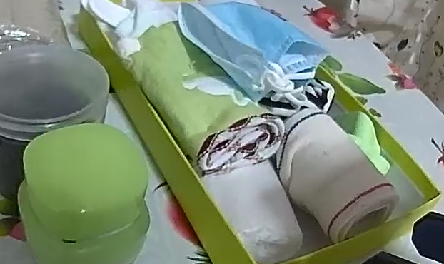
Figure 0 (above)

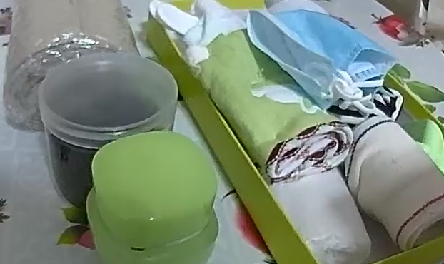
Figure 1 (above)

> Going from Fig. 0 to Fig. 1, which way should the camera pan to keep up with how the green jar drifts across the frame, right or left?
right
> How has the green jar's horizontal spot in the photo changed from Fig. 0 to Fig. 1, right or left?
right
